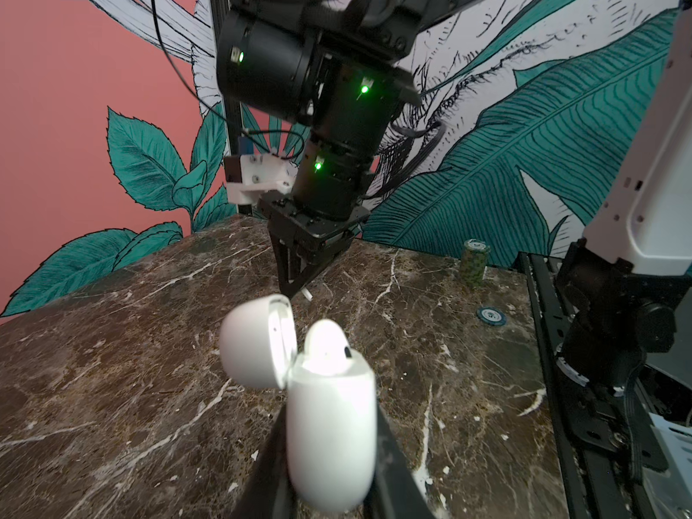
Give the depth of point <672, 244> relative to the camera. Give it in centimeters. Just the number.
26.0

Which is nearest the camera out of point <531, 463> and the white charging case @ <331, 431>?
white charging case @ <331, 431>

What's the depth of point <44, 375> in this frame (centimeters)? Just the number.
33.5

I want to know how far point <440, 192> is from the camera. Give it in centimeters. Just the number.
65.2

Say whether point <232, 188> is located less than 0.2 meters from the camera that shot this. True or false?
False

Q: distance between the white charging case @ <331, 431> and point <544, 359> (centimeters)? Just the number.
42.1

